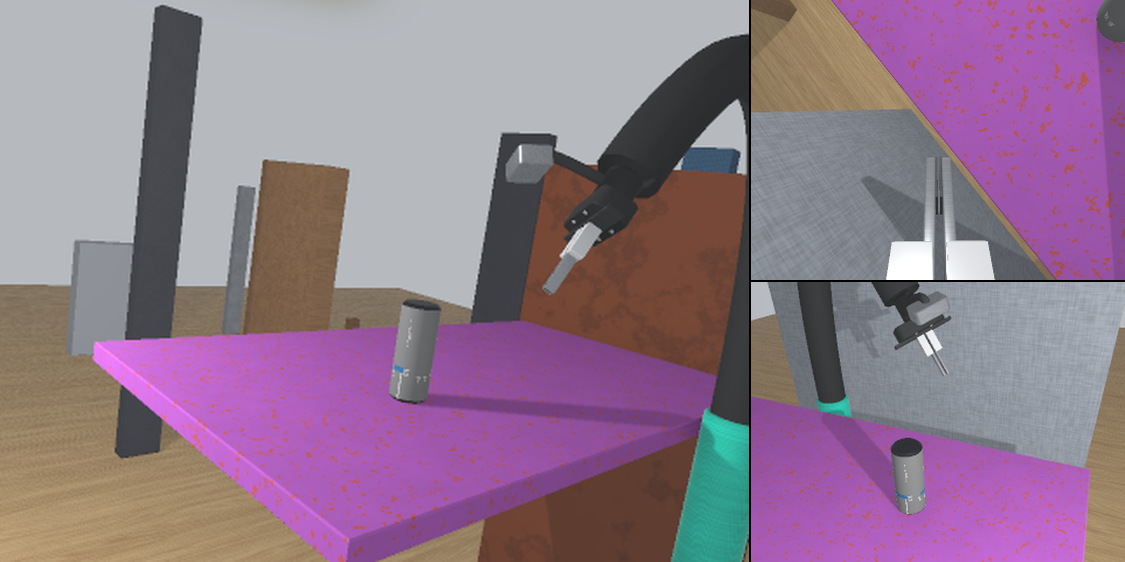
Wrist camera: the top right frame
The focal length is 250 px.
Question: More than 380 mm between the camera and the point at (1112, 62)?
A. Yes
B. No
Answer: B

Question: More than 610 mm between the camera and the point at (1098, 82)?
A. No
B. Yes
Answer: A

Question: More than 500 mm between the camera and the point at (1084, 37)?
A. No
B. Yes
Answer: A

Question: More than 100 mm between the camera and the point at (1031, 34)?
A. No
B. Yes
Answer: B

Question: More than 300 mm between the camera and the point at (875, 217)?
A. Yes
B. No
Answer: A

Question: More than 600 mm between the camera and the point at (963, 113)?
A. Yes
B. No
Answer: B

